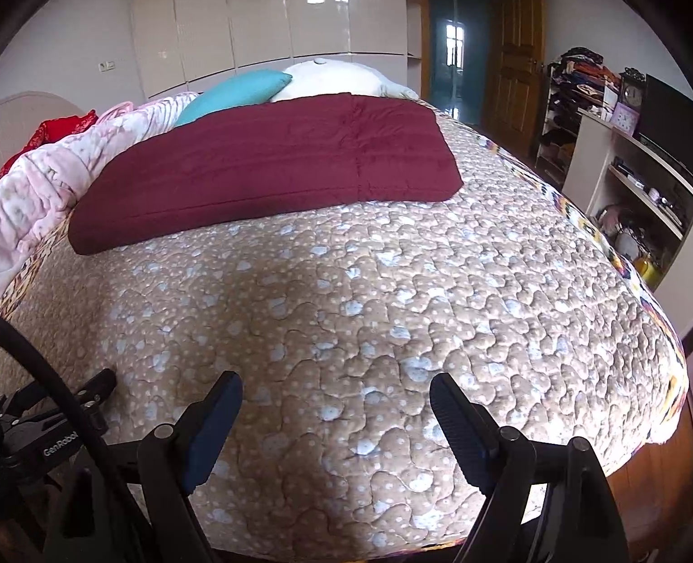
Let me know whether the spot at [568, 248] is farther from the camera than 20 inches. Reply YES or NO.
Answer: NO.
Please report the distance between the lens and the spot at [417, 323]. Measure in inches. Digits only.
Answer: 6.7
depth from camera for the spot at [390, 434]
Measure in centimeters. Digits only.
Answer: 12.5
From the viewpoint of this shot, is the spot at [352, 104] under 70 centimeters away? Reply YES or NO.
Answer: YES.
